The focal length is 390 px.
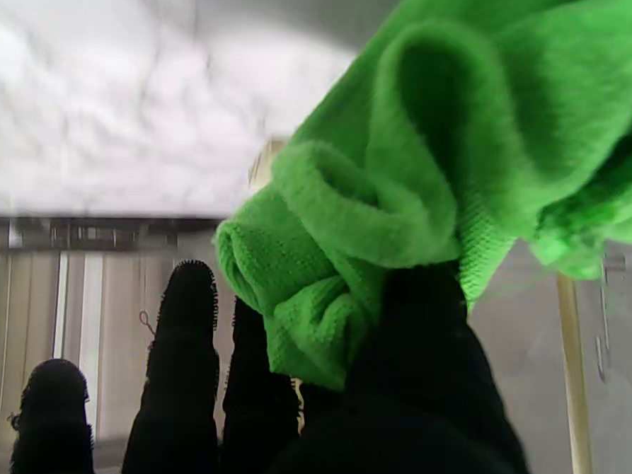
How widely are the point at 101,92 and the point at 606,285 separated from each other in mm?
1007

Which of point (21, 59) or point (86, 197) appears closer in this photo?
point (21, 59)

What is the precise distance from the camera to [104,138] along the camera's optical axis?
0.813 feet

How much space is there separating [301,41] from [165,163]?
0.593ft

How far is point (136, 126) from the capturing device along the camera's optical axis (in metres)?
0.24

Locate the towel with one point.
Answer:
(449, 170)

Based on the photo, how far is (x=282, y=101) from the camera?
22.9 cm

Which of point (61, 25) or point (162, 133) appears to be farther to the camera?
point (162, 133)

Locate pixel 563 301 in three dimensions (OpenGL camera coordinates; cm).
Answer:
(23.0, -6.2, -40.3)

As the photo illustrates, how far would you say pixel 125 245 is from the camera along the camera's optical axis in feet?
1.62

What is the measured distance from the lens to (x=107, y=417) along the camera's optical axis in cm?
43.4

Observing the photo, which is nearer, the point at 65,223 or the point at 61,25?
the point at 61,25

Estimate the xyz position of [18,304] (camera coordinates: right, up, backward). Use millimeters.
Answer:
(-372, -84, -428)

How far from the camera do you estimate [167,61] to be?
176mm

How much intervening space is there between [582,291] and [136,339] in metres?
0.86

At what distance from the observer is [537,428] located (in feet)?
2.38

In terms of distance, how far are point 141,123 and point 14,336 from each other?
376 mm

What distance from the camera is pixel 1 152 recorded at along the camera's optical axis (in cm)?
25.2
